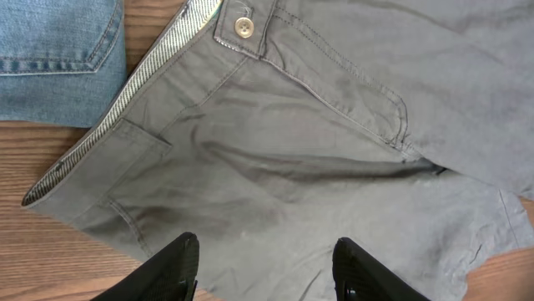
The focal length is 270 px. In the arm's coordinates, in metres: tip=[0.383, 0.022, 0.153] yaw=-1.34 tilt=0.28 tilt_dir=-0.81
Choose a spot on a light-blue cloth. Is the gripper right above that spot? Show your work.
Light-blue cloth: pixel (62, 34)
Where the gripper would land: (224, 133)
Error right in the image ≈ -0.101 m
Error up in the image ≈ 0.077 m
Image right, in the arm's axes = (cos(yaw), sin(yaw)) = (cos(-1.34), sin(-1.34)) = (0.229, -0.973)
Image up, in the arm's axes = (-sin(yaw), cos(yaw)) = (0.973, 0.229)
Move = error right * image right + error up * image up = -0.101 * (0.229, -0.973) + 0.077 * (0.973, 0.229) = (0.052, 0.116) m
New position = tip + move = (0.383, 0.022) + (0.052, 0.116) = (0.435, 0.138) m
Length of the move = sqrt(0.052^2 + 0.116^2) = 0.127 m
Lined up (within 0.02 m)? 0.127 >= 0.02, so no
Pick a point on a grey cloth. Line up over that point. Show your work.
Grey cloth: pixel (315, 132)
Where the gripper would land: (224, 133)
Error right in the image ≈ 0.090 m
Error up in the image ≈ -0.004 m
Image right, in the arm's axes = (cos(yaw), sin(yaw)) = (cos(-1.34), sin(-1.34)) = (0.229, -0.973)
Image up, in the arm's axes = (-sin(yaw), cos(yaw)) = (0.973, 0.229)
Move = error right * image right + error up * image up = 0.090 * (0.229, -0.973) + (-0.004) * (0.973, 0.229) = (0.017, -0.088) m
New position = tip + move = (0.383, 0.022) + (0.017, -0.088) = (0.400, -0.066) m
Length of the move = sqrt(0.017^2 + (-0.088)^2) = 0.090 m
Lined up to begin with (within 0.02 m)? 0.090 >= 0.02, so no
